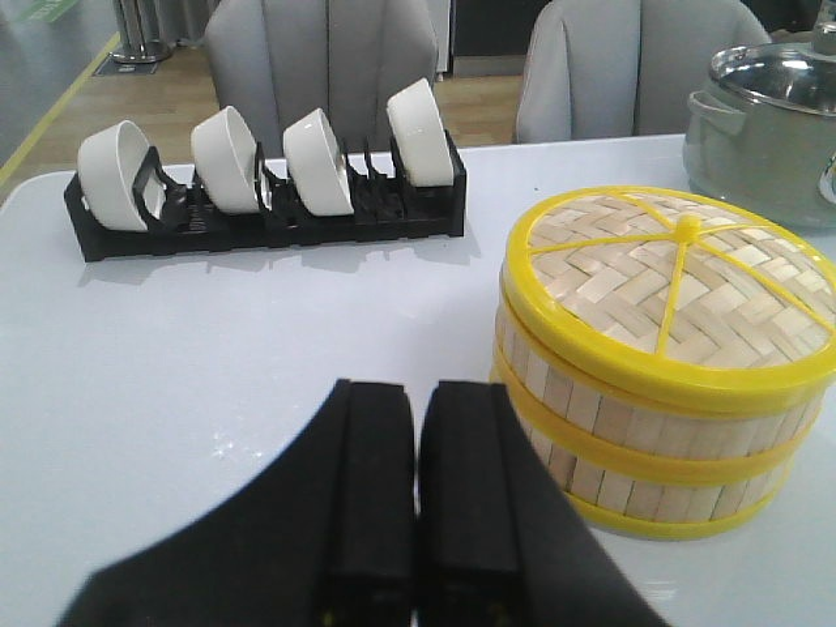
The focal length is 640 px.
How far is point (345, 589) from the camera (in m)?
0.07
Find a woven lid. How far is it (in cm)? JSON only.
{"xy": [677, 297], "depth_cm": 37.5}
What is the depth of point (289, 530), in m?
0.07
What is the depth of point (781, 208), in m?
0.71
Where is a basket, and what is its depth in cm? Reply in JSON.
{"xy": [666, 353], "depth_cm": 34.9}
